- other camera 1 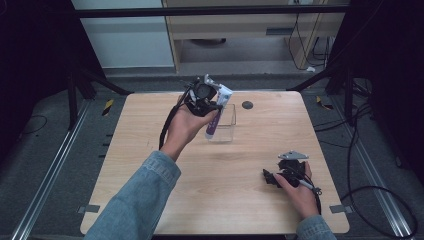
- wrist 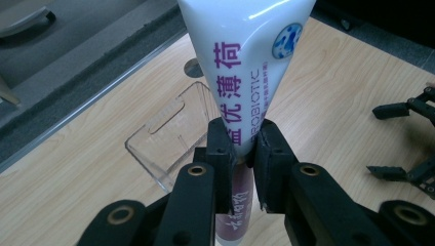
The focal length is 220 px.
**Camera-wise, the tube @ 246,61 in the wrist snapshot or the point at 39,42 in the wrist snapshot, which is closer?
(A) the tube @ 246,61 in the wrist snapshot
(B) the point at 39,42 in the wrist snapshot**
A

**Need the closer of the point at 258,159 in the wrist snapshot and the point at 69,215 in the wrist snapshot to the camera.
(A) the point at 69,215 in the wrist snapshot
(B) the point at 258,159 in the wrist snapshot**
B

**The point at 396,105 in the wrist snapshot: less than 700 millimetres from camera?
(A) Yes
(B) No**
A

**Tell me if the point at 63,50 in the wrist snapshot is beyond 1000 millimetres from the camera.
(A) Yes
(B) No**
A

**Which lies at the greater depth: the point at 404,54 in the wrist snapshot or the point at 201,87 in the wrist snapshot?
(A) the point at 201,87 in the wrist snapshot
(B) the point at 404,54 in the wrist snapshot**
B

